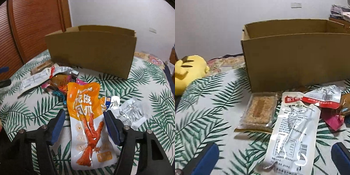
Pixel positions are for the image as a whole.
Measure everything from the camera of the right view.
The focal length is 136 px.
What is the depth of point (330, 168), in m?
0.161
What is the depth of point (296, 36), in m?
0.223
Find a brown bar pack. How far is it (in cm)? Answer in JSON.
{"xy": [260, 110], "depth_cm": 23.1}
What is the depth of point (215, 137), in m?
0.217
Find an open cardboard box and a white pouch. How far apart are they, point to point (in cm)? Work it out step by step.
Open cardboard box: at (305, 61), depth: about 26.4 cm
White pouch: at (292, 141), depth: about 18.1 cm
Offset across the image: about 14.3 cm
Depth offset = 26.4 - 18.1 = 8.3 cm
Straight-line distance = sqrt(offset across the image^2 + depth offset^2) = sqrt(14.3^2 + 8.3^2) = 16.5 cm
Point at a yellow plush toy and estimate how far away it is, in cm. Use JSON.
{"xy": [185, 72], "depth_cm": 70.4}
